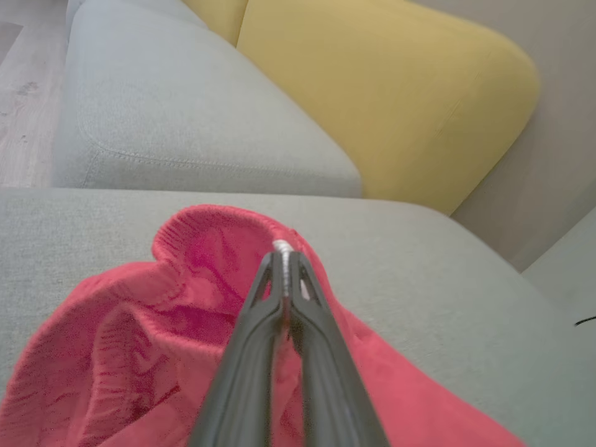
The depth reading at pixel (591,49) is 0.652m.
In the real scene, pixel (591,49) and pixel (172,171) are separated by 0.892m, point to point.
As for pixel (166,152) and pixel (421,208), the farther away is pixel (421,208).
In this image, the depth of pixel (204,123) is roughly 0.510m.
